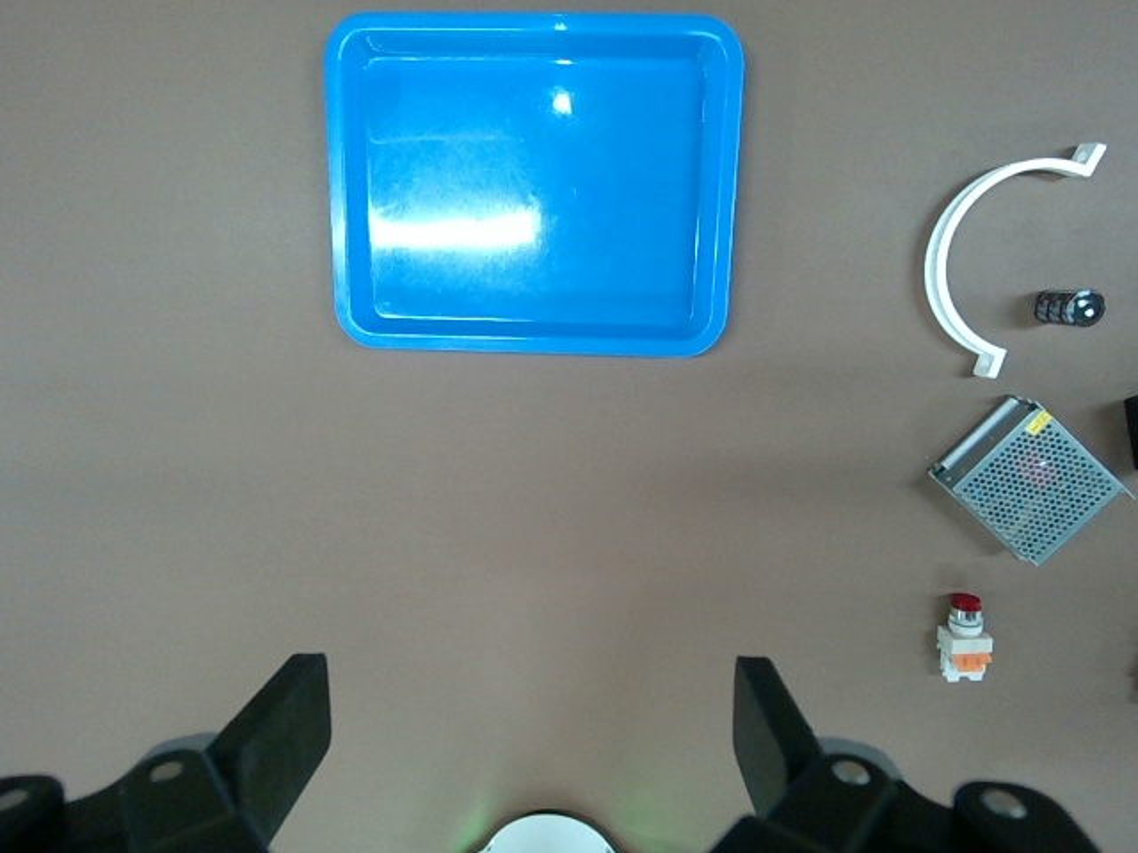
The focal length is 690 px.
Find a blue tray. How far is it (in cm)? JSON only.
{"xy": [530, 167], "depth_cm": 58.2}
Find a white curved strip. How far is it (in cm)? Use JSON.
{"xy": [1080, 167], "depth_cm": 54.3}
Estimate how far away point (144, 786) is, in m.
0.101
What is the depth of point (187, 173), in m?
0.593
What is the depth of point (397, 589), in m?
0.670
